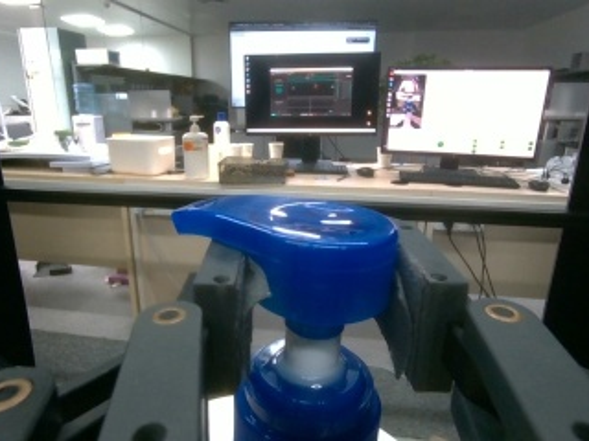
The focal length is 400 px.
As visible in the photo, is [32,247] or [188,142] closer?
[188,142]

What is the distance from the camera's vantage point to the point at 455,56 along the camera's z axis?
3550 millimetres

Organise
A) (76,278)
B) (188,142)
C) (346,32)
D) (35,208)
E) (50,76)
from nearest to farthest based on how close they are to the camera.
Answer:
(188,142) < (35,208) < (76,278) < (346,32) < (50,76)

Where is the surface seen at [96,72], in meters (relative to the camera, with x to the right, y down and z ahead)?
(-2.269, -1.701, 4.468)

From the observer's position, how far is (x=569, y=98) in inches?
154.95

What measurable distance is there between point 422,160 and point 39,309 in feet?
6.533

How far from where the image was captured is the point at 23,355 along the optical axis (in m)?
1.313

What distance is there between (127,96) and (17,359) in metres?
3.863

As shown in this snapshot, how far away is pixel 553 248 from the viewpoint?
57.71 inches

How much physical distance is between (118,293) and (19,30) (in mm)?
3784

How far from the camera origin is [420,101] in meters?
1.635

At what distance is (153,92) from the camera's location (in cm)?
447.7

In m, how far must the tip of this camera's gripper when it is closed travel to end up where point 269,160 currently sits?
1.515

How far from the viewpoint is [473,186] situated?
4.983ft

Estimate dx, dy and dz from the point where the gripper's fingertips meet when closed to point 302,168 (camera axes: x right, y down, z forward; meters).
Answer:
(0.030, -0.233, 1.619)

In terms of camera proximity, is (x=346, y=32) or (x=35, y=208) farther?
(x=346, y=32)

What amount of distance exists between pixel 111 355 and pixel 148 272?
1.225 ft

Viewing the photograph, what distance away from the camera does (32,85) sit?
432.5 cm

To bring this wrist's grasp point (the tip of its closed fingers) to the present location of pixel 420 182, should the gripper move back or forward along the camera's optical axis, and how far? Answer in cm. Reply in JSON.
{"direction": "forward", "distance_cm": 143.1}

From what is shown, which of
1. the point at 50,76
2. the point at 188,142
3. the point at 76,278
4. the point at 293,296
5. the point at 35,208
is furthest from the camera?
the point at 50,76

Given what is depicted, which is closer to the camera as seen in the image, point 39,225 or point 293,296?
point 293,296

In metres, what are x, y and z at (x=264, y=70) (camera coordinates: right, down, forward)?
(-0.134, -0.656, 1.742)

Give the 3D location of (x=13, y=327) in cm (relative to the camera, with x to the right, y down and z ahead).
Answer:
(-93.4, 35.9, 128.3)

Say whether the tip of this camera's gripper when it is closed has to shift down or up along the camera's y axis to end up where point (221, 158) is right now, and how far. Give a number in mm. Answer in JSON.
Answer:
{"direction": "up", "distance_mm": 255}

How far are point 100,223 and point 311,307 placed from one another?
1.777 m

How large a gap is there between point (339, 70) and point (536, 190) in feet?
2.944

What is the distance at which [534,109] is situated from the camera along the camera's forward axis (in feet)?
5.197
